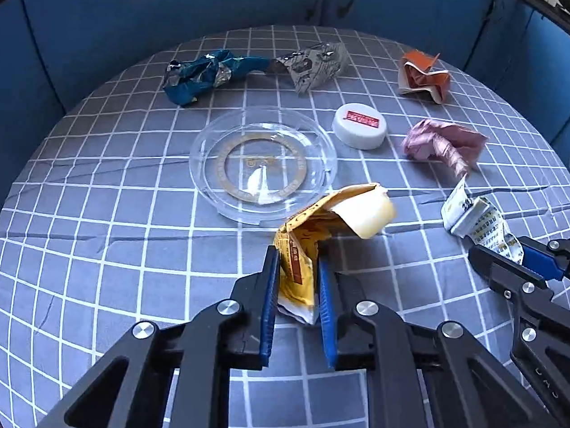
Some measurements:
In standard pixel coordinates, does the white printed wrapper located at <477, 221> have a larger x-coordinate than the blue foil wrapper located at <209, 75>? Answer: Yes
Suppose the pink crumpled wrapper located at <443, 144> stays put and the blue foil wrapper located at <209, 75> is blown away from it. Would the blue foil wrapper located at <209, 75> drift to the right in the photo? Answer: No
If the white round cap located at <361, 125> were knocked directly away from the white printed wrapper located at <477, 221>, would it slide toward the left or right edge of the picture? Answer: Left
From the camera's view, the grey printed wrapper located at <315, 66> is not on which side of the pink crumpled wrapper located at <443, 144>: right or left? Answer: Right
